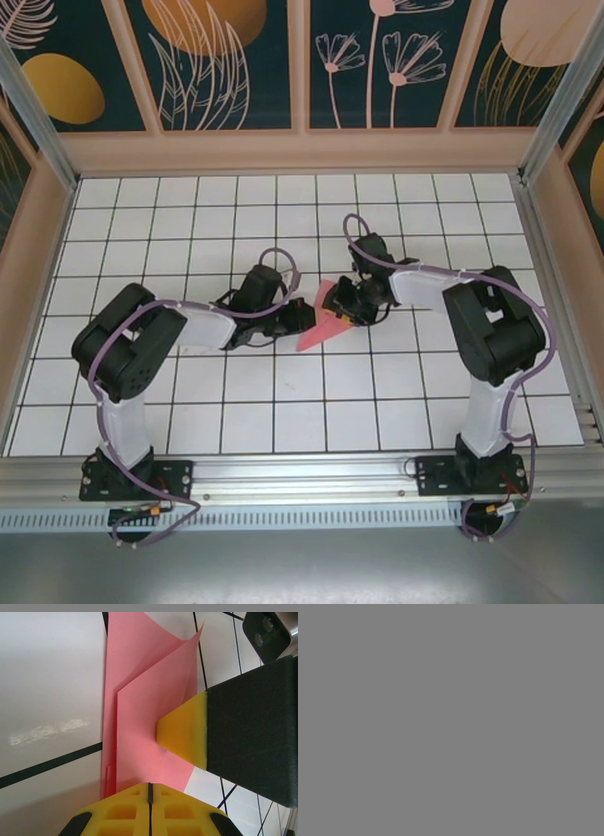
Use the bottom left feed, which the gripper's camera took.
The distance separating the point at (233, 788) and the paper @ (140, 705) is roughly 16.4 centimeters.
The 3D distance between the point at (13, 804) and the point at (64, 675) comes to 5.7 centimeters.
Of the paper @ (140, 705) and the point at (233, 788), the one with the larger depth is the point at (233, 788).
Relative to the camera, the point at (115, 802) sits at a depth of 7.1 centimeters.
